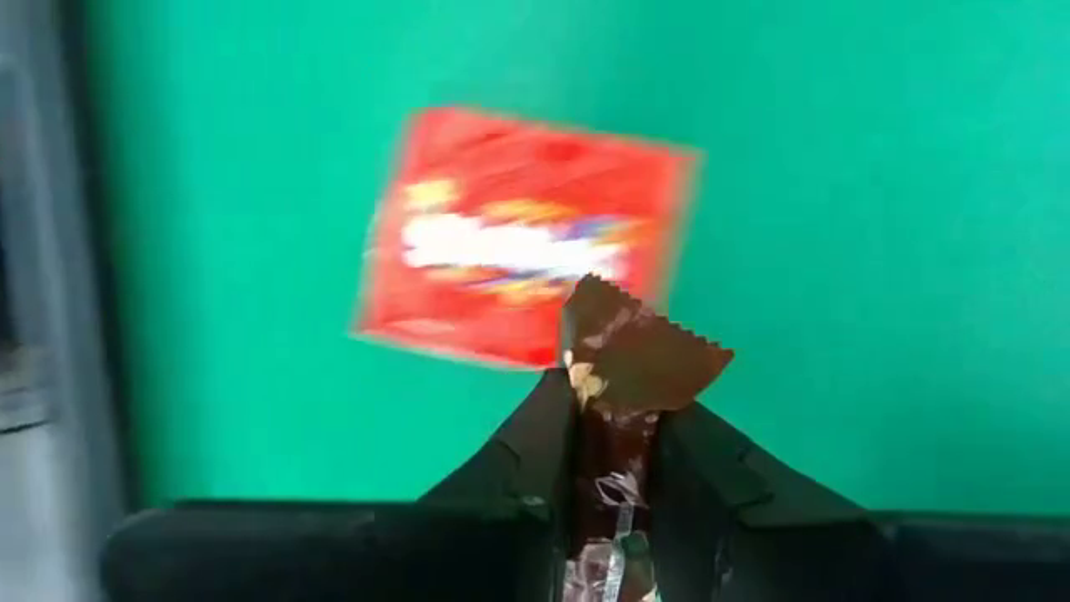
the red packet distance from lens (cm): 16.1
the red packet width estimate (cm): 9.1
